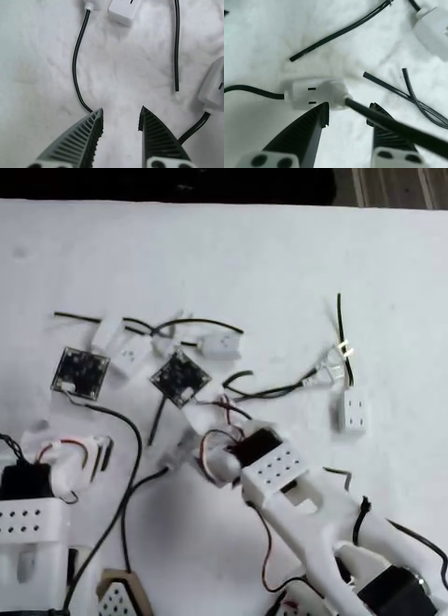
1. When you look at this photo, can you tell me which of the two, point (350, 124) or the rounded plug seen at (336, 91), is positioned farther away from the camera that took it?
Point (350, 124)
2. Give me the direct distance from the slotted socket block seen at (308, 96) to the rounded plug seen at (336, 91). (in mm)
28 mm
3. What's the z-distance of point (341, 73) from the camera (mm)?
159 mm
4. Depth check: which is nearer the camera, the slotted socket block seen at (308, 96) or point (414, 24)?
The slotted socket block seen at (308, 96)
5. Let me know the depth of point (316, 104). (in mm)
142 mm
